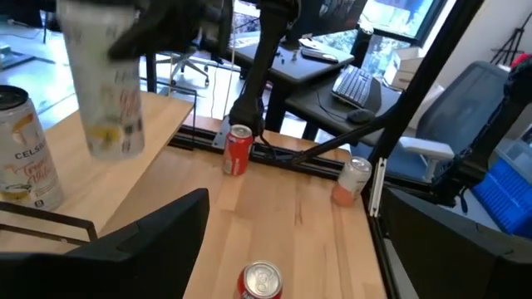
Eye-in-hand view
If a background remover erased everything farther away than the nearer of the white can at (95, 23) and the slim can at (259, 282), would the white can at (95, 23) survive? yes
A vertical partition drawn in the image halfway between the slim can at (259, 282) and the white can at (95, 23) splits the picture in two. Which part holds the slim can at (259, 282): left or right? right
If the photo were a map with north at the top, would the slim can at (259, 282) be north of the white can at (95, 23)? no
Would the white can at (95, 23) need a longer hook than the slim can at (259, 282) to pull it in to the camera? no
